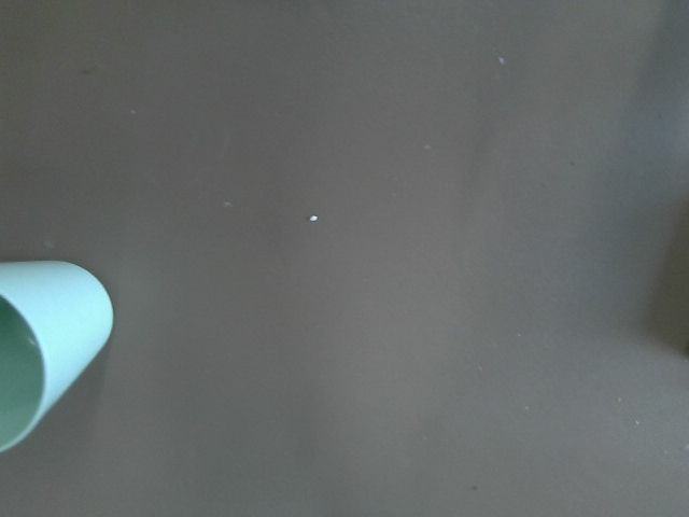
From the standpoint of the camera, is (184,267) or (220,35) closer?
(220,35)

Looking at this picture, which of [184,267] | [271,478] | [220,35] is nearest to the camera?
[220,35]

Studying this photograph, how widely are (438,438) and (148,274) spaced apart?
19.0 cm

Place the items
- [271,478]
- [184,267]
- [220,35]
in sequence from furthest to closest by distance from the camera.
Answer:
[271,478] → [184,267] → [220,35]

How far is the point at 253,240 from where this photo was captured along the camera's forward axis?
10.61 inches

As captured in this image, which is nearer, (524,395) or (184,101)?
(184,101)

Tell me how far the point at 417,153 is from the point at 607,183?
0.104m

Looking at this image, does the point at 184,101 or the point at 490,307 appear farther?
the point at 490,307

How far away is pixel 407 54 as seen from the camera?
25.5 cm

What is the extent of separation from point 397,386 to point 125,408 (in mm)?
156

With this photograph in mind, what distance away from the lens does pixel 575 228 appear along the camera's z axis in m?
0.272

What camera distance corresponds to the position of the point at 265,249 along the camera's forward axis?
271 mm

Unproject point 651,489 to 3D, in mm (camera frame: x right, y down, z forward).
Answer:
(185, 141, 300)

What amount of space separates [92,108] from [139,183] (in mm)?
44

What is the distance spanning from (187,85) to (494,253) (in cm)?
18.5

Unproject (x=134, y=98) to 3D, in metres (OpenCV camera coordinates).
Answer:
(-0.109, -0.081, 0.256)

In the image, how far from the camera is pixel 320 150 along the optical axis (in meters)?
0.262

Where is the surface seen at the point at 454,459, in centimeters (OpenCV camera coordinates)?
(6.4, 12.0, 29.4)

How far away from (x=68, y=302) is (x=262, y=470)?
14.5 cm

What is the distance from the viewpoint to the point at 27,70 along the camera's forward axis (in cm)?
25.3

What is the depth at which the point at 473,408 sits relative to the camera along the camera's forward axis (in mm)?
289

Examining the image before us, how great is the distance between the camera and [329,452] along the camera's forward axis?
0.292 metres

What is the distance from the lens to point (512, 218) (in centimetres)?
27.0
